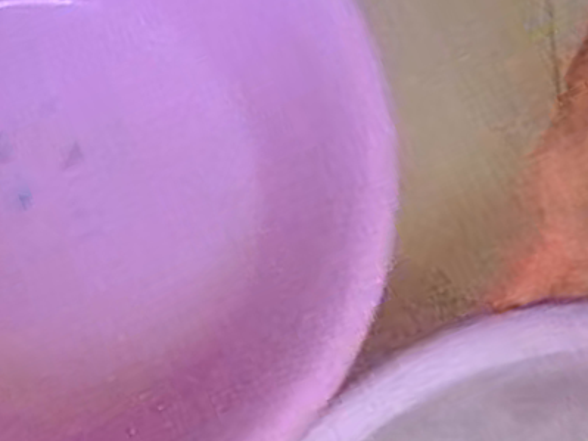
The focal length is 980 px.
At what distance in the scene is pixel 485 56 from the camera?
0.65 meters

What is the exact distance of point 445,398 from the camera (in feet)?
1.57

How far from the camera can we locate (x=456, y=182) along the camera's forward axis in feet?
2.08

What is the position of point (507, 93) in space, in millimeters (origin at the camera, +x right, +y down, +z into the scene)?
(130, -80, 641)

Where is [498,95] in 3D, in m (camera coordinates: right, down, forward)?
(0.124, -0.079, 0.642)

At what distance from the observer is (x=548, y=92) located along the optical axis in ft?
2.12

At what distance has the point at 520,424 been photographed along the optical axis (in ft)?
1.58

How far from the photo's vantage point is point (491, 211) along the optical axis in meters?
0.62

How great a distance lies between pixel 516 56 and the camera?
646 millimetres

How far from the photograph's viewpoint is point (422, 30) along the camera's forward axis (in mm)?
644

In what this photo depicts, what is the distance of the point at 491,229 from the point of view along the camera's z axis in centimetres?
62.0
